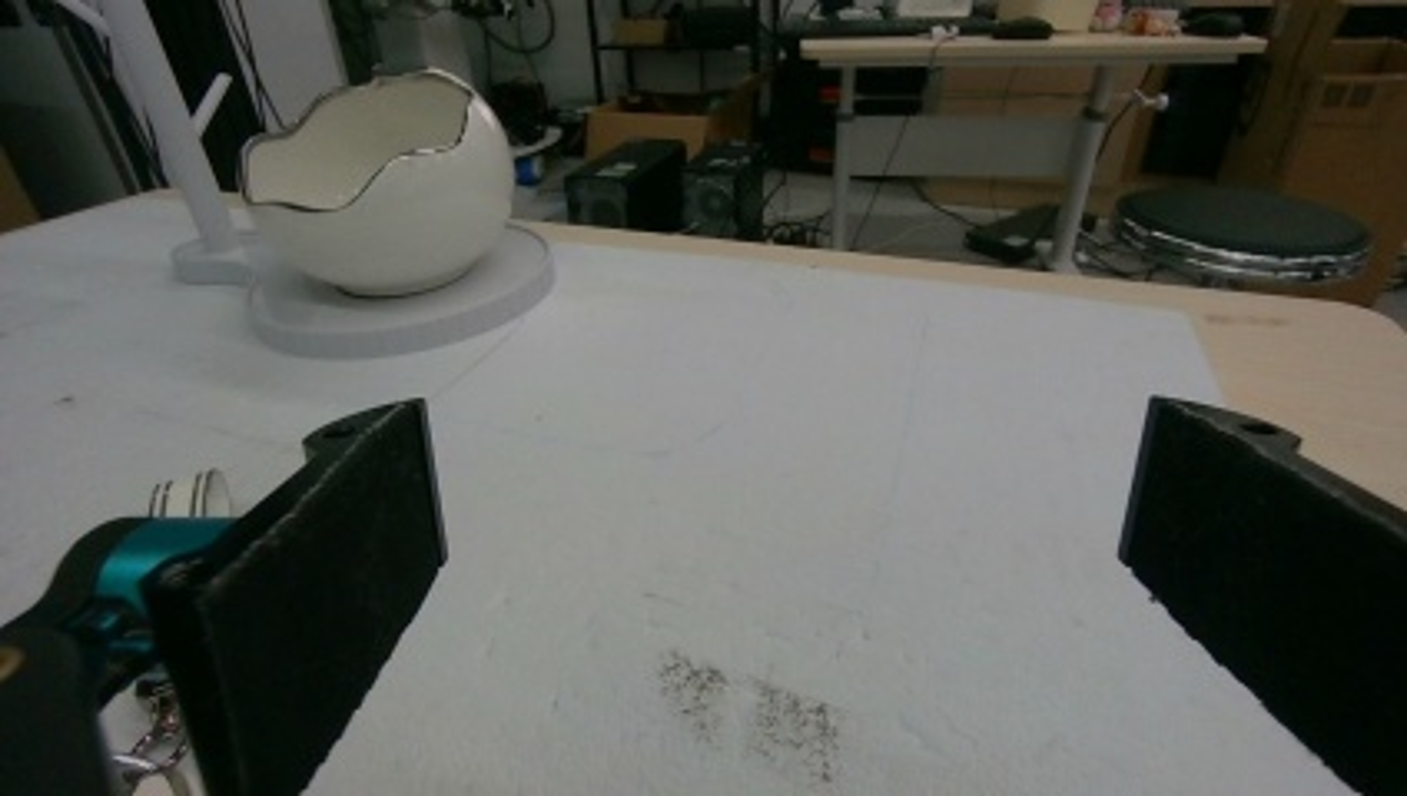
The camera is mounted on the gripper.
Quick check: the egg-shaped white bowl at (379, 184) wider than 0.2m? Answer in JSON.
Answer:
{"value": false}
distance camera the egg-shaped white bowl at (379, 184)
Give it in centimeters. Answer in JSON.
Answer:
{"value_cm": 32.7}
